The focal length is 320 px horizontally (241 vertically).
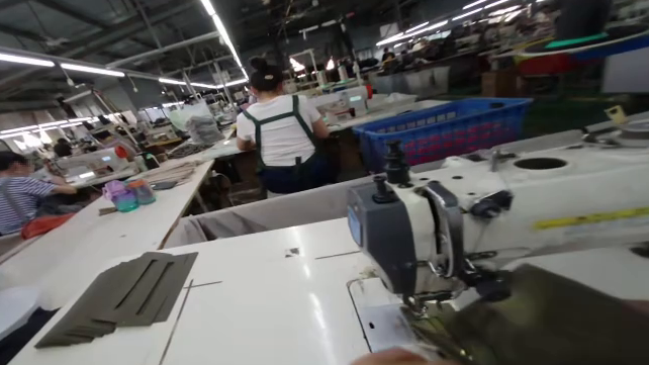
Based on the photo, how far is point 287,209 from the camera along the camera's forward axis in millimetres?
978

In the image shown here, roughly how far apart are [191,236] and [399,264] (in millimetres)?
786

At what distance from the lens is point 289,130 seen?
1.528 m

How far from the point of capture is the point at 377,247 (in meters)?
0.261

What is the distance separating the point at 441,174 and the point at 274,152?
1315 millimetres

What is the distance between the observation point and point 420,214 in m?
0.251

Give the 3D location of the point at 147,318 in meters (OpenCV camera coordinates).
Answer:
(-0.263, 0.271, 0.407)

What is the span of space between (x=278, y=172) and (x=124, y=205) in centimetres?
77.3

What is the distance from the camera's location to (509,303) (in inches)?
13.02

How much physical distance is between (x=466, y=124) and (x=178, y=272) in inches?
58.28

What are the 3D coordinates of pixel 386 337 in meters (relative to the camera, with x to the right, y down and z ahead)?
(0.067, 0.225, 0.344)

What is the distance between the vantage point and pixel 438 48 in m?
7.089

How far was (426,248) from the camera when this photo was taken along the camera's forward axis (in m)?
0.265

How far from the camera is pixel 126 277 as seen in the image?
1.699 feet

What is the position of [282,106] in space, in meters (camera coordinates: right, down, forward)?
(-0.202, -0.464, 1.513)

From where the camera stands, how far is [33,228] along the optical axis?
1105 mm
